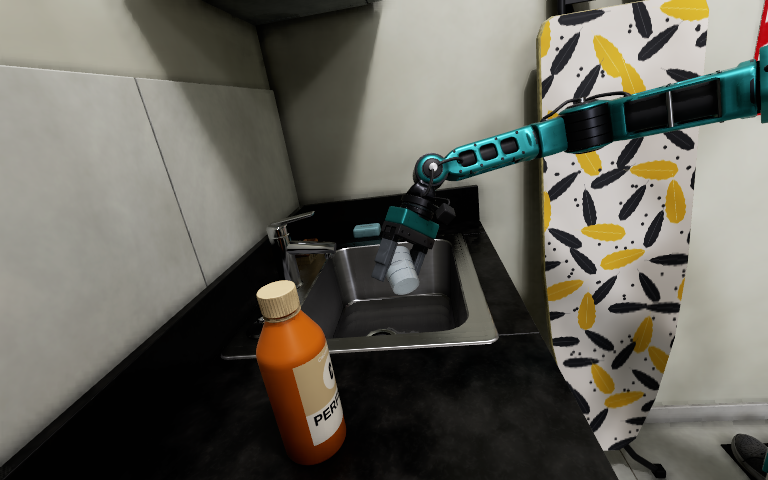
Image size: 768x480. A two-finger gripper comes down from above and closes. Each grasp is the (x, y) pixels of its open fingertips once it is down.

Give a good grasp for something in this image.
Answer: [[253, 330], [313, 310]]

